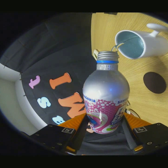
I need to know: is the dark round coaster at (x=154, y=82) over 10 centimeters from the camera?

Yes

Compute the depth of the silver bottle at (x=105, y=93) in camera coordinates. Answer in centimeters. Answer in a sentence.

The silver bottle at (x=105, y=93) lies at roughly 7.5 centimeters from the camera.

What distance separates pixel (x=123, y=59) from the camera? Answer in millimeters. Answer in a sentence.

From the lens, pixel (x=123, y=59) is about 227 millimeters away.

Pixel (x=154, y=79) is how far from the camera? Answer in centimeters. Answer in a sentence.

Measured from the camera, pixel (x=154, y=79) is 13.3 centimeters away.

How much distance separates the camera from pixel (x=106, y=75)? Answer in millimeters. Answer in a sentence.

The range from the camera to pixel (x=106, y=75) is 81 millimeters.

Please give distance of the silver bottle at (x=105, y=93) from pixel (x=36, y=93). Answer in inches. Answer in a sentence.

As the crow flies, the silver bottle at (x=105, y=93) to pixel (x=36, y=93) is 33.7 inches.

